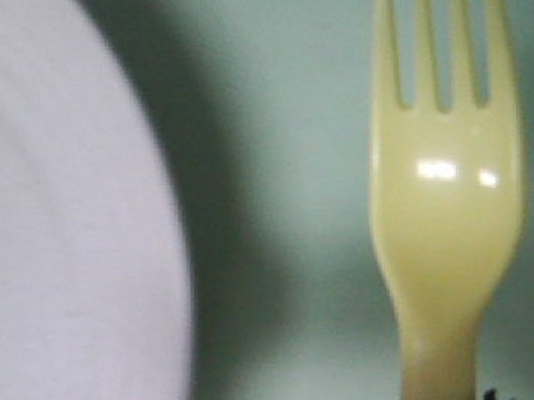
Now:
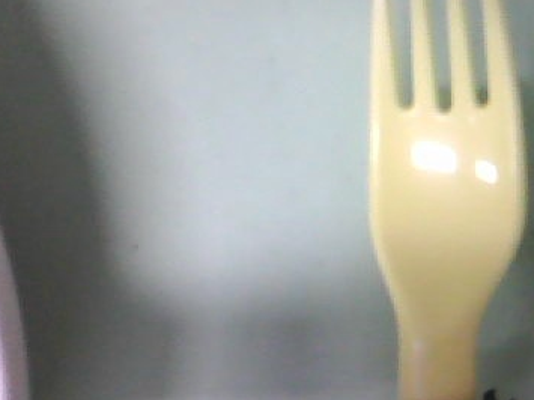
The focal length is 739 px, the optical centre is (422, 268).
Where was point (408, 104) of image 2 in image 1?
moved
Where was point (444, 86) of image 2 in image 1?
moved
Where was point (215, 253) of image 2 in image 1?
[310, 266]
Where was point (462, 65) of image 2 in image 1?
moved
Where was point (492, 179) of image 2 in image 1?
moved
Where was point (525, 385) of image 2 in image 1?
out of view
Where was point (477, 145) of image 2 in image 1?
moved
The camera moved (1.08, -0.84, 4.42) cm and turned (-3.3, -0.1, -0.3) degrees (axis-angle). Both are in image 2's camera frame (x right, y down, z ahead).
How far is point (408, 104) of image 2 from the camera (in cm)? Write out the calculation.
Same point in image 1: it moved, so can't triangulate
Depth ≈ 11.9 cm
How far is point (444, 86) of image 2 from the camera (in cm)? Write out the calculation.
Same point in image 1: it moved, so can't triangulate
Depth ≈ 11.6 cm
